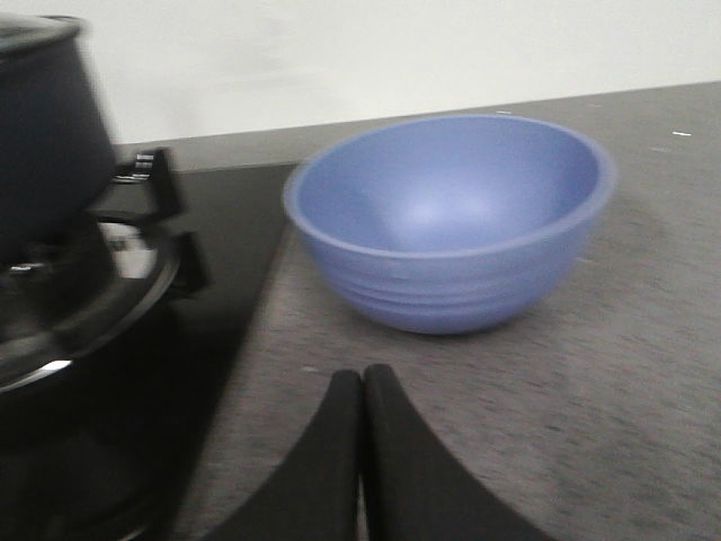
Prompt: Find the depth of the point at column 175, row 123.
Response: Around 56.6 centimeters.

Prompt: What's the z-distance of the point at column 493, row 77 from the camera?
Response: Around 55.3 centimeters.

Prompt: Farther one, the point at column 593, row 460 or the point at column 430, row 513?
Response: The point at column 593, row 460.

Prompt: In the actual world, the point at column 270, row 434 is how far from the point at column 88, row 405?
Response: Around 9.1 centimeters.

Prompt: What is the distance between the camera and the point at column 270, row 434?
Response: Around 23.8 centimeters.

